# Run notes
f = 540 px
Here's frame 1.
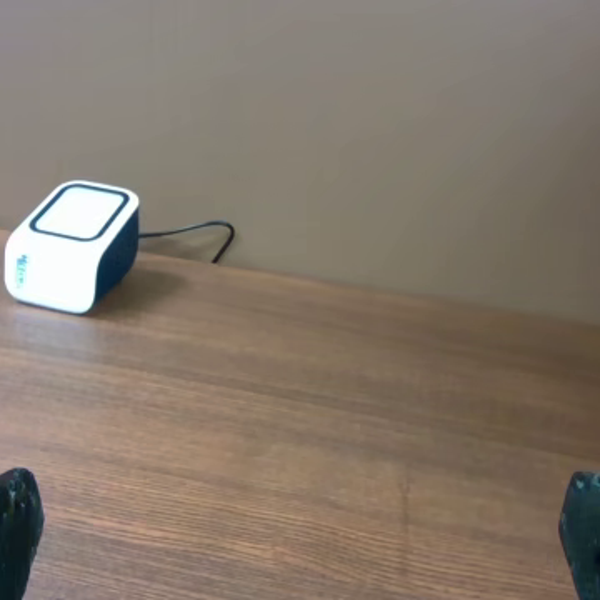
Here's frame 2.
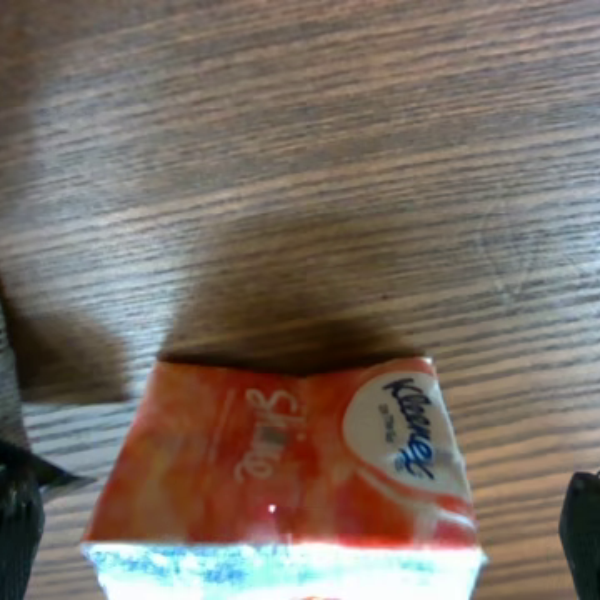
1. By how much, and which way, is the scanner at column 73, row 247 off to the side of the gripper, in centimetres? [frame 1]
Left by 20.3 centimeters
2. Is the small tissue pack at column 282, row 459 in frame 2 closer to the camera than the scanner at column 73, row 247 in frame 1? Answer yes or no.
Yes
